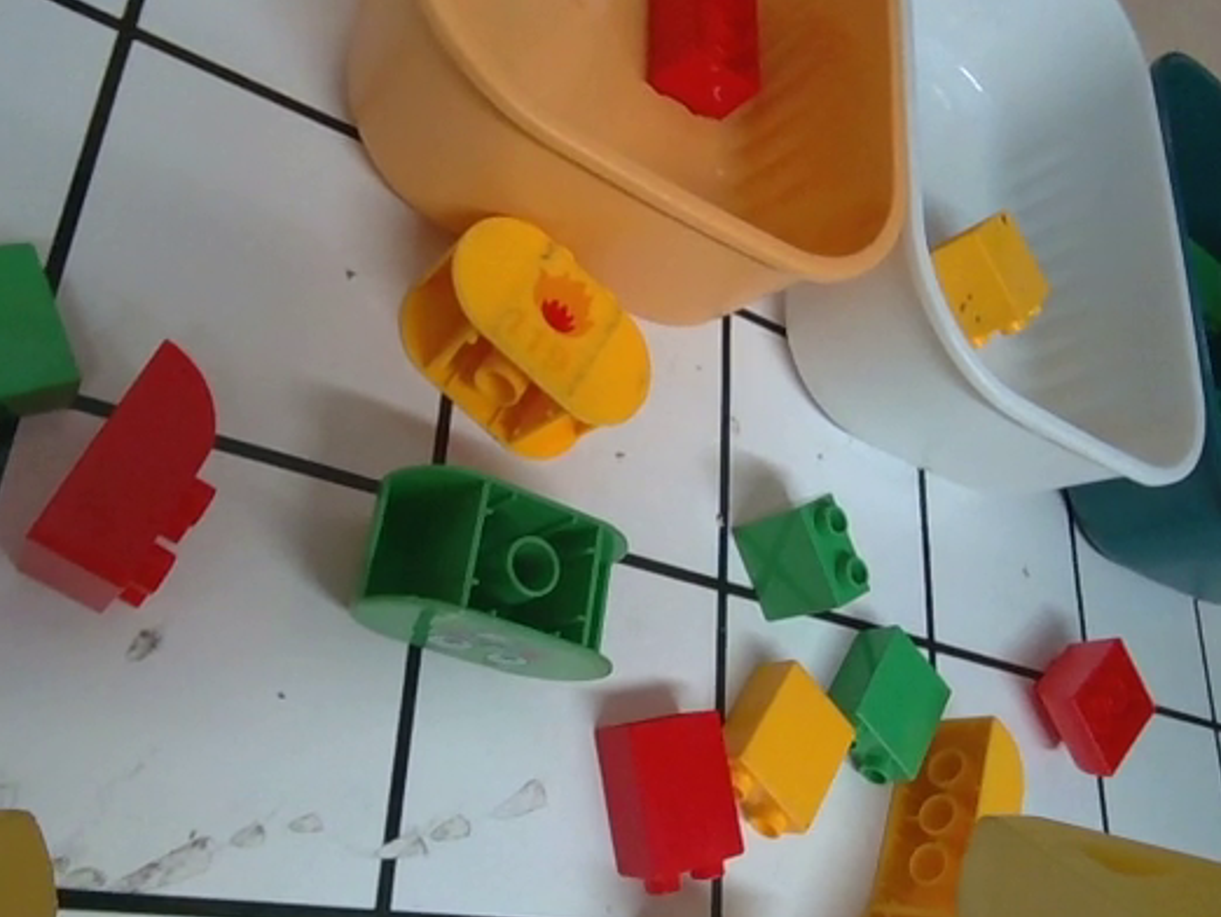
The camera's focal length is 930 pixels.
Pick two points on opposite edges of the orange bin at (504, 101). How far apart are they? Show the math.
True span ≈ 15.9 cm
Opposite edges: (363, 140), (904, 140)
Span in the image = 904 - 363 = 541 px
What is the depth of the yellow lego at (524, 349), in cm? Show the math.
True span ≈ 4.8 cm
Opposite edges: (466, 411), (591, 279)
Span in the image = √((591 - 466)² + (411 - 279)²) = 182 px
Distance from the camera = focal length · true span / span in the image = 930 · 4.8 / 182 = 24.5 cm
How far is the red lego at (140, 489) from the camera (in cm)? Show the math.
True span ≈ 4.9 cm
Opposite edges: (68, 596), (208, 391)
Span in the image = √((208 - 68)² + (596 - 391)²) = 248 px
Distance from the camera = focal length · true span / span in the image = 930 · 4.9 / 248 = 18.4 cm
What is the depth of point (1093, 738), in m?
0.325
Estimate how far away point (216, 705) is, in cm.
20.1
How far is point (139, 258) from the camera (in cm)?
21.6
